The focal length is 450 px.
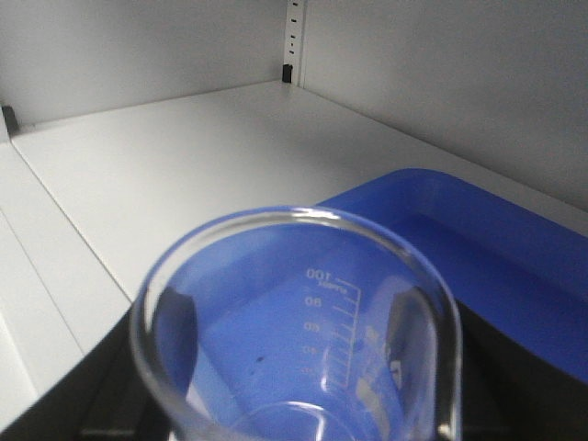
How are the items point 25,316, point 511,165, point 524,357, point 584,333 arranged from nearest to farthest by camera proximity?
point 524,357, point 25,316, point 584,333, point 511,165

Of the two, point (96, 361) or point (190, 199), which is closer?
point (96, 361)

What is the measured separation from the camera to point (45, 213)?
13.44 inches

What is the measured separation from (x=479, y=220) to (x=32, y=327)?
0.301 metres

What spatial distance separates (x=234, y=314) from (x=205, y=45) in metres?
0.481

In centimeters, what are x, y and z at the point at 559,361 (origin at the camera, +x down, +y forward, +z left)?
(8.9, 26.2, -15.2)

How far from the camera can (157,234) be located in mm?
331

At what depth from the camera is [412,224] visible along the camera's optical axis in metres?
0.364

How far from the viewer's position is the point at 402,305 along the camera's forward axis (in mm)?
103

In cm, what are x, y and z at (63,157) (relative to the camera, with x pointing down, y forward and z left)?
(-4.4, 41.4, 20.9)

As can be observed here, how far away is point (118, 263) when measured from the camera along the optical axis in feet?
0.984

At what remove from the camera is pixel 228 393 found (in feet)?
0.394

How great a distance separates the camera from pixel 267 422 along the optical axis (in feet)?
0.422

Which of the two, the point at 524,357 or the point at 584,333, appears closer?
the point at 524,357

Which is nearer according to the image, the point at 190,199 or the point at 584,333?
the point at 584,333

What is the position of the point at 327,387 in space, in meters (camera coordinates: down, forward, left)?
(0.051, 0.129, -0.009)

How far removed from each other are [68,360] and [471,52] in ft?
1.357

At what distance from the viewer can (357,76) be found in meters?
0.546

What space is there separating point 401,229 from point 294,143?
174mm

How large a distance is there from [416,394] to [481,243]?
0.910 feet

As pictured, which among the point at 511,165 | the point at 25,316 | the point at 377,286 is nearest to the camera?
the point at 377,286

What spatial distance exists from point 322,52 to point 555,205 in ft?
1.054

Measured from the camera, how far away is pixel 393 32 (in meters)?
0.490
